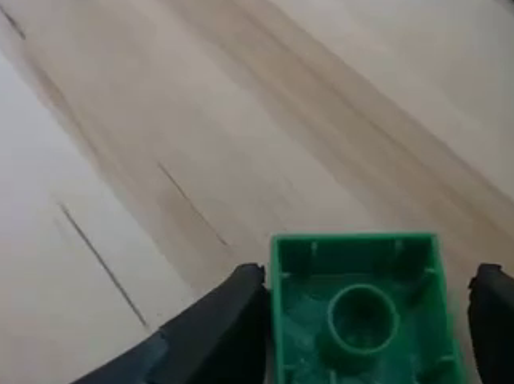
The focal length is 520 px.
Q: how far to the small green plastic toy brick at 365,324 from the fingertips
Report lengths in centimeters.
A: Around 1.1 centimeters, I'd say.
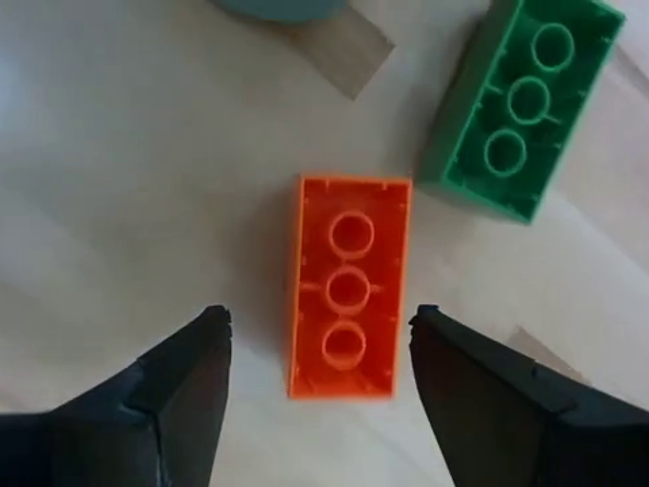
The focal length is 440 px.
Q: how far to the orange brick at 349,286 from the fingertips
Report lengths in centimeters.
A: Around 2.0 centimeters, I'd say.
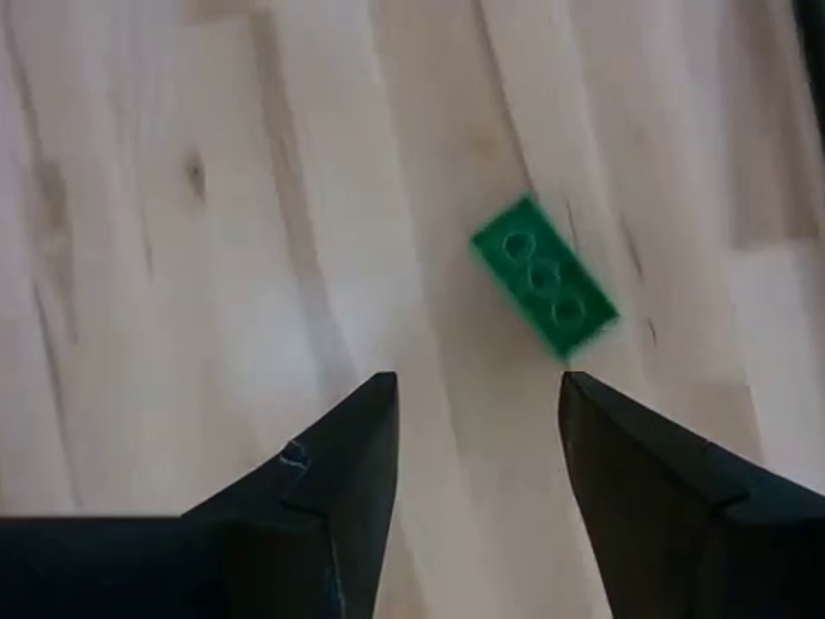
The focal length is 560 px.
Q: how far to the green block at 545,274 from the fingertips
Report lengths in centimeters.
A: Around 12.8 centimeters, I'd say.
